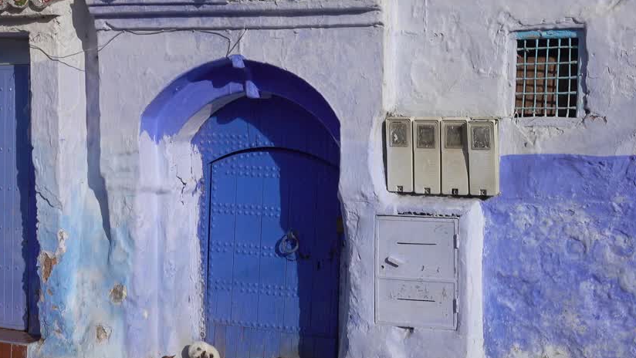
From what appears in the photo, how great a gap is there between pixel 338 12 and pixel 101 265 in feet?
9.53

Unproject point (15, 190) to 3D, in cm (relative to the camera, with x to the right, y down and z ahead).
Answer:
(-265, 10, 824)

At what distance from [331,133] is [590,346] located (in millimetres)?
2464

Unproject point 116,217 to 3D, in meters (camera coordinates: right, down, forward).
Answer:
(-1.63, 0.32, 7.58)

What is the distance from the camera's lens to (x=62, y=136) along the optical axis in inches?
304

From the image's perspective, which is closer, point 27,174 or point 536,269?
point 536,269

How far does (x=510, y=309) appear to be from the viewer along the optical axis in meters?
6.57

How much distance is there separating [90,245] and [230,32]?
2188 mm

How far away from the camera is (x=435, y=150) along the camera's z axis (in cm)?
660

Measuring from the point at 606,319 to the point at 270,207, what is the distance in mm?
2817

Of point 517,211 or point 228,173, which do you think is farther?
point 228,173

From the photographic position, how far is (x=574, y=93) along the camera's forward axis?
6392 millimetres

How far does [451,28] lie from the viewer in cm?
666

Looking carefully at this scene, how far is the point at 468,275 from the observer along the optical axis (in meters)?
6.44

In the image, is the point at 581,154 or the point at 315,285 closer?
the point at 581,154

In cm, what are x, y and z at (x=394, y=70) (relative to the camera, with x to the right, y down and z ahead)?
(56, -80, 683)

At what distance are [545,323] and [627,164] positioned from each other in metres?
1.26

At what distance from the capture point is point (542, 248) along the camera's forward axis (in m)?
6.45

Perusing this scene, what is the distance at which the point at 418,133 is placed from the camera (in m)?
6.65

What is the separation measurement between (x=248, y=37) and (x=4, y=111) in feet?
8.41

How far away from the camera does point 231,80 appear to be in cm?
739
